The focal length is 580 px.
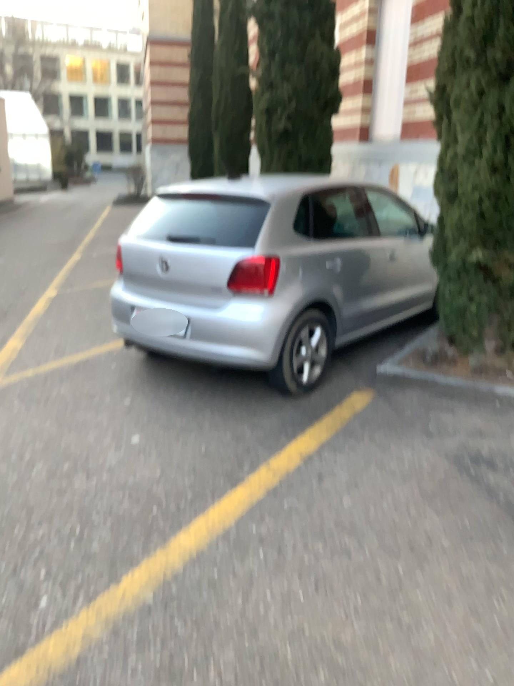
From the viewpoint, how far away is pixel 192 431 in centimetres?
341

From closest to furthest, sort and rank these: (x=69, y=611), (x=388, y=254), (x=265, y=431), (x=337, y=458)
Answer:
(x=69, y=611), (x=337, y=458), (x=265, y=431), (x=388, y=254)

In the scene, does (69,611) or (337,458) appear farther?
(337,458)

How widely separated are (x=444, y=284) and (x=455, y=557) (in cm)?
246

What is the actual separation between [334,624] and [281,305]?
1989mm

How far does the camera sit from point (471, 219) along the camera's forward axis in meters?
3.79

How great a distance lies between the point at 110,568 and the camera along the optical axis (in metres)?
2.25

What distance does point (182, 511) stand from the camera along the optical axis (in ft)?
8.63

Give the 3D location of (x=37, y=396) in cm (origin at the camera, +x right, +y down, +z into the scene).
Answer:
(-148, 41, 389)

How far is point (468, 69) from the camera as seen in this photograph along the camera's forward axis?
144 inches

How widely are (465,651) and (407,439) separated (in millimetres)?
1514

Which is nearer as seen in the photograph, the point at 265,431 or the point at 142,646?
the point at 142,646

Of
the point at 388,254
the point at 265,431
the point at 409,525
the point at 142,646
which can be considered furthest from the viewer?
the point at 388,254

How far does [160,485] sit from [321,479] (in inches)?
31.4

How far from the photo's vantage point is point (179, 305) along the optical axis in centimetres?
372

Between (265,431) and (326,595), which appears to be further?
(265,431)

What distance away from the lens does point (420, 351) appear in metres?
4.39

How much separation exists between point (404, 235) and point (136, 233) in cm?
230

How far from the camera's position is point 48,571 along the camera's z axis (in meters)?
2.24

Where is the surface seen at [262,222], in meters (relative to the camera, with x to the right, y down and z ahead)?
(0.04, -0.71, 3.63)

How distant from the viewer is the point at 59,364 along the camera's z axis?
4.43 meters

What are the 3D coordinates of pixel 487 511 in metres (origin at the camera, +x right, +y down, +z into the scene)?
(1.06, 0.81, 2.64)

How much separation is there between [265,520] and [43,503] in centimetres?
105
